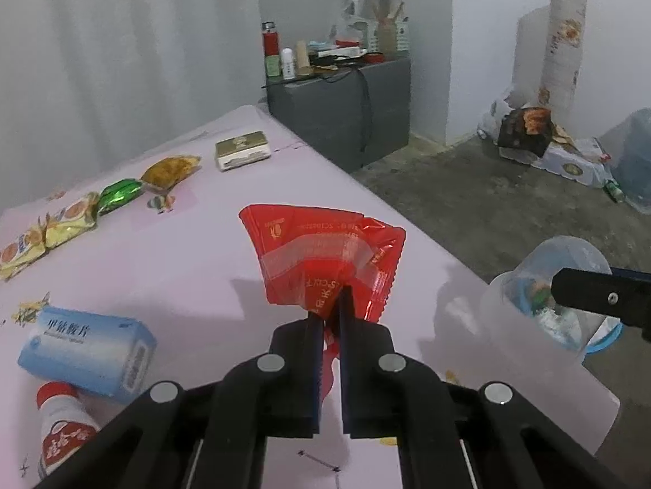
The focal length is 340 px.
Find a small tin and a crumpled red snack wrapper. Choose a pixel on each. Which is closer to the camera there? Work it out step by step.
Small tin: at (243, 150), depth ≈ 46.4 cm
Crumpled red snack wrapper: at (325, 249), depth ≈ 11.9 cm
Comparison: 11.9 < 46.4
Closer to the camera: crumpled red snack wrapper
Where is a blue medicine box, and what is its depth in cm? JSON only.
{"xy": [89, 352], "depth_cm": 20.6}
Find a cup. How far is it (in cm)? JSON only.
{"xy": [542, 283], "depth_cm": 15.2}
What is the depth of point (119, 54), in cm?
79.8
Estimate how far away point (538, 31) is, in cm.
129.4
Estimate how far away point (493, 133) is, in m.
1.460
